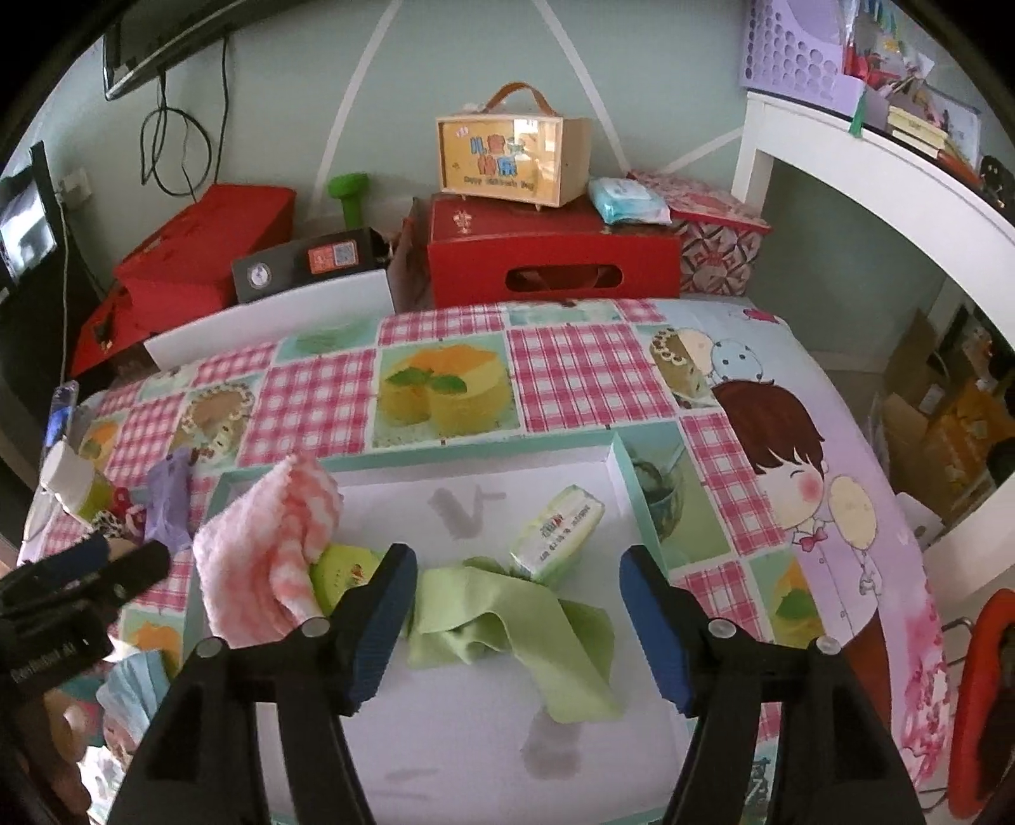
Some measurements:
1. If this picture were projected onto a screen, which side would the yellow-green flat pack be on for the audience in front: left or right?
Left
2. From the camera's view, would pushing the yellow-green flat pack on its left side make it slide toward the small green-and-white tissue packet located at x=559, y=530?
Yes
